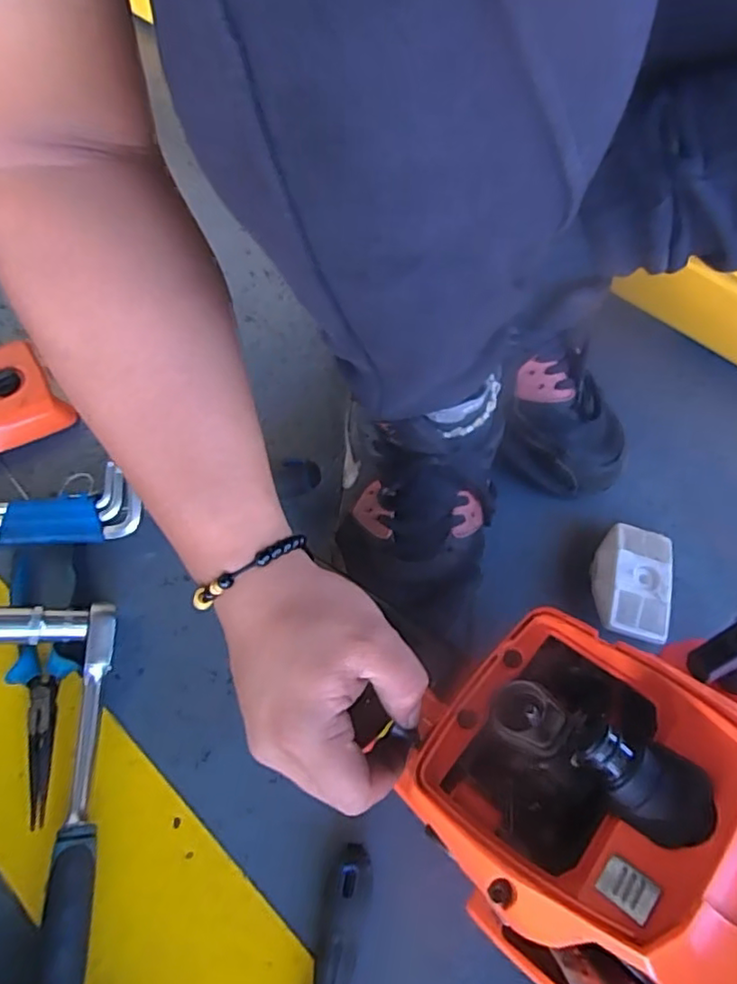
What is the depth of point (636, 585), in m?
0.442
